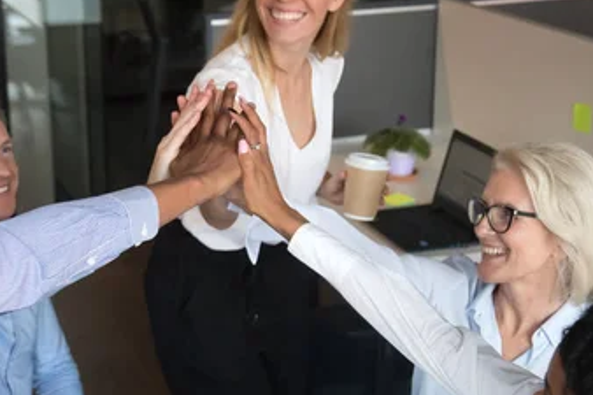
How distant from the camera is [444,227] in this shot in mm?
2832

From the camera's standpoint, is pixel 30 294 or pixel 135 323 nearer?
pixel 30 294

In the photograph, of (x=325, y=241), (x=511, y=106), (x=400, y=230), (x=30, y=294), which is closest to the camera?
(x=30, y=294)

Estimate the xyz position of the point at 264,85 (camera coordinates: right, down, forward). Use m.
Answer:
(-0.07, -0.24, 2.26)

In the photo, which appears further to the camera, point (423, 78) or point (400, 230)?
point (423, 78)

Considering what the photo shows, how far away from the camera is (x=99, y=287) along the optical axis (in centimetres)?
430

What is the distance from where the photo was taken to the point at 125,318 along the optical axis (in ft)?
13.2

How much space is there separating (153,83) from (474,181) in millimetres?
2199

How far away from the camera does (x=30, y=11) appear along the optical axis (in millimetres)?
4324

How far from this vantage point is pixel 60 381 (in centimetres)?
209

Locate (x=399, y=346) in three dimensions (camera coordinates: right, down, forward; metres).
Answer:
(0.15, 0.22, 1.56)

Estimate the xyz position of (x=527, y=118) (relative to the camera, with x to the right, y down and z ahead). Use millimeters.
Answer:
(704, -242, 3303)

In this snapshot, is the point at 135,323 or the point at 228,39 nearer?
the point at 228,39

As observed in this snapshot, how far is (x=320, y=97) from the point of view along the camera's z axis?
245cm

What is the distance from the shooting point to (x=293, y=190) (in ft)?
7.78

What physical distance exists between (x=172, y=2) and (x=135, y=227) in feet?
10.9

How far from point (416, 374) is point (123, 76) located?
9.58 ft

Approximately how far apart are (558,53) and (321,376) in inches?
49.9

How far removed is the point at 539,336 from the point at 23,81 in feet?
10.1

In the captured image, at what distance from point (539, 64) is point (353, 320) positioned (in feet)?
3.80

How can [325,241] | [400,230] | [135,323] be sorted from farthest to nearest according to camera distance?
[135,323], [400,230], [325,241]

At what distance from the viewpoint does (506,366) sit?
146cm

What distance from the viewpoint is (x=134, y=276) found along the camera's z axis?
4413mm
